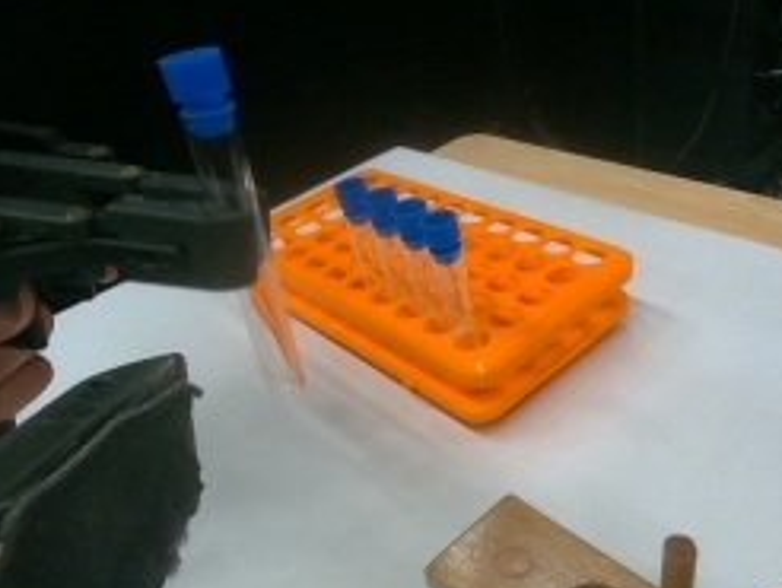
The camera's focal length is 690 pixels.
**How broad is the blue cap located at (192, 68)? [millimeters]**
16

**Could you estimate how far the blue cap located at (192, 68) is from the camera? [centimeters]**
17.7

